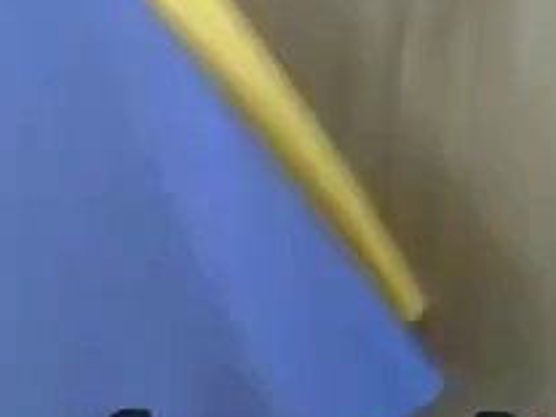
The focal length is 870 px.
the spot at pixel (167, 215) depth (from camera): 5.3 inches
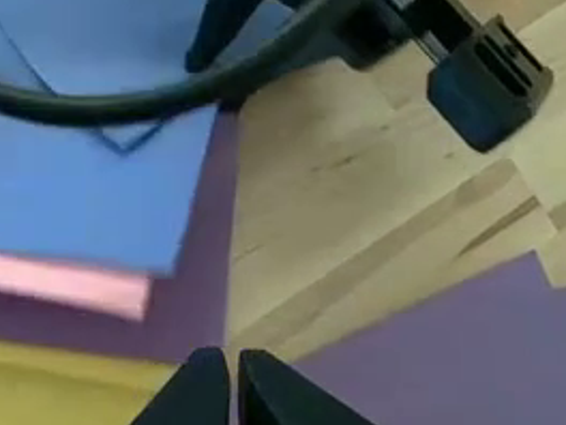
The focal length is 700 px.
the spot at pixel (318, 86) depth (from camera): 12.7 inches
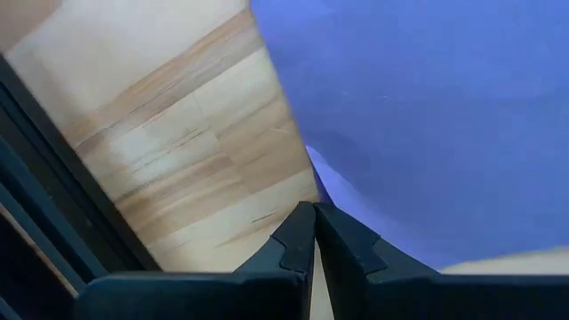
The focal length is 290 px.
the spot at pixel (82, 58) depth (from camera): 4.2 inches
